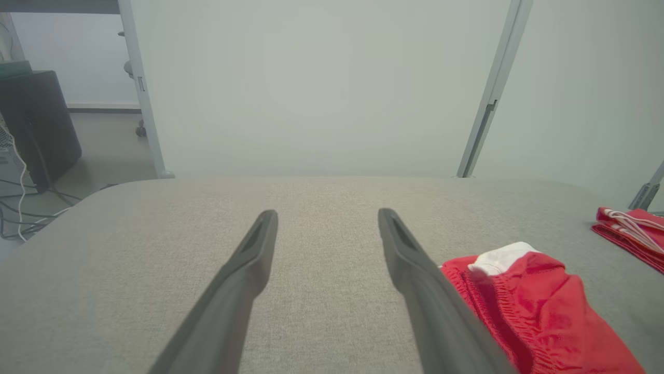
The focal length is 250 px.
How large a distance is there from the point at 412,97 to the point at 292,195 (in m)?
0.553

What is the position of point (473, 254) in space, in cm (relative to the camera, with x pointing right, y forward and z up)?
(17.5, 31.3, -7.0)

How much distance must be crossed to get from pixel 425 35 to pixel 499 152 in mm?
507

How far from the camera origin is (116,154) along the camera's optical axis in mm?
1639

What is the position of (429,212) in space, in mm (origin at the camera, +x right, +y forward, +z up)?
(149, 393, -22)

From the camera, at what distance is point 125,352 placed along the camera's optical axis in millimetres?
186

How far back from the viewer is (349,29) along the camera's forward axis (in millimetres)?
651

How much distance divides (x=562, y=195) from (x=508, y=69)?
1.569ft

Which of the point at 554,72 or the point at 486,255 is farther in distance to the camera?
the point at 554,72

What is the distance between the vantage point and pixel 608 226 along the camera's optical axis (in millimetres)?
377

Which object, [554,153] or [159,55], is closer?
[159,55]

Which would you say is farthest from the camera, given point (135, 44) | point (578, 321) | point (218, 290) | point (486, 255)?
point (135, 44)

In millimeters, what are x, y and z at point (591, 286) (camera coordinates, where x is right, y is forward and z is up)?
(303, 282, -104)

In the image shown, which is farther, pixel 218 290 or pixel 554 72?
pixel 554 72

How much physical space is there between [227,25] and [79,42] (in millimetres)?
2643

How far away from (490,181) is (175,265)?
2.029ft

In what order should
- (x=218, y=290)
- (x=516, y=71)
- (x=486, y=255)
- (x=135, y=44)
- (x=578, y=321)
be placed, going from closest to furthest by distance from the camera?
1. (x=218, y=290)
2. (x=578, y=321)
3. (x=486, y=255)
4. (x=135, y=44)
5. (x=516, y=71)

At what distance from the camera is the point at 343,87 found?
719 mm

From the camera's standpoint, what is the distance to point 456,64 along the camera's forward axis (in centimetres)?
74.0

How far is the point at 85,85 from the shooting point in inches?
87.76

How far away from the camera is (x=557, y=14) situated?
2.337 feet

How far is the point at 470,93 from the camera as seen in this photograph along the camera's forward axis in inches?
31.01

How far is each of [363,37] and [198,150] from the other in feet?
1.851
